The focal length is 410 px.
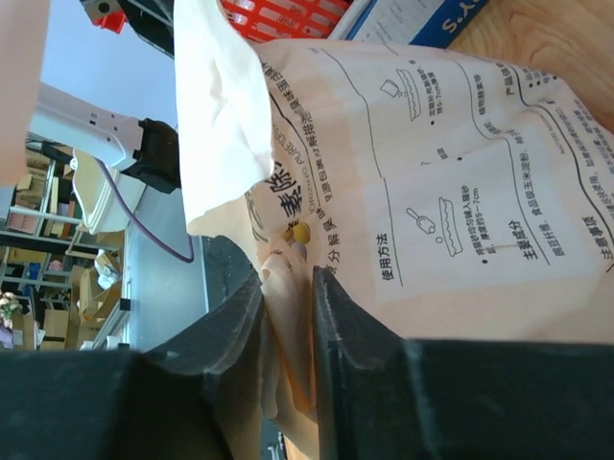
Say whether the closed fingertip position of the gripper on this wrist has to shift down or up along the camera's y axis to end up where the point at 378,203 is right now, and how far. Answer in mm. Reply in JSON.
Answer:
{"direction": "up", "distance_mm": 28}

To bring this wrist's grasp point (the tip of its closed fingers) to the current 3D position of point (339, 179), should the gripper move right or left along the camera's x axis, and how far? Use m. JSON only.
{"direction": "right", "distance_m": 0.025}

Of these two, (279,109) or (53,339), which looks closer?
(279,109)

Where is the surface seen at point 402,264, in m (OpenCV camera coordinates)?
(0.036, 0.013, 0.158)

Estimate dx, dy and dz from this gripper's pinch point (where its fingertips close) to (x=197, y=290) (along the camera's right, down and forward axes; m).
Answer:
(-0.165, 0.081, 0.507)

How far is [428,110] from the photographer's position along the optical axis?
0.614 ft

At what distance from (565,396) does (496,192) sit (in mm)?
155

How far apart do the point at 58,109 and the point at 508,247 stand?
1.647 ft

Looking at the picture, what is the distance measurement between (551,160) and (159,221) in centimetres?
83.7

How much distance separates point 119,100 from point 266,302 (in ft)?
2.873

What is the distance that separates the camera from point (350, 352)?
0.074m

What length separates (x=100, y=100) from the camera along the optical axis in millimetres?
840

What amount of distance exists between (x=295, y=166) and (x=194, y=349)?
0.102 m

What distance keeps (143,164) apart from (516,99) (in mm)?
471

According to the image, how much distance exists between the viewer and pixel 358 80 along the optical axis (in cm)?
18.8

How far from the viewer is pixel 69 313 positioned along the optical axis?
411.3 centimetres

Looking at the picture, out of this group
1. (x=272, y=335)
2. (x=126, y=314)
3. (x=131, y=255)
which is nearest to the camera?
(x=272, y=335)

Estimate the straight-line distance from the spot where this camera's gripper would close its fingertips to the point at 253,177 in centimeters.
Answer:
3.8

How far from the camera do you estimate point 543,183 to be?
0.572 ft

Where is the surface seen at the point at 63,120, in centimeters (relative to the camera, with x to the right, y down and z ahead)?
(-28.9, -13.1, 47.3)

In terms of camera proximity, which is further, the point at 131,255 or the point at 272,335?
the point at 131,255

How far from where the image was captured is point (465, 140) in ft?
0.608

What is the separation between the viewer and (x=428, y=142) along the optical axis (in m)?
0.183

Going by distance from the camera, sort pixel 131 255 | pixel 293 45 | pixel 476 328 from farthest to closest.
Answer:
1. pixel 131 255
2. pixel 293 45
3. pixel 476 328

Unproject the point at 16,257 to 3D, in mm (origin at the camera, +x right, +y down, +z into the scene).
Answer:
(-3374, 318, 4608)

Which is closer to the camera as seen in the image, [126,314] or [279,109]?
[279,109]

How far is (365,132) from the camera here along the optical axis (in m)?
0.179
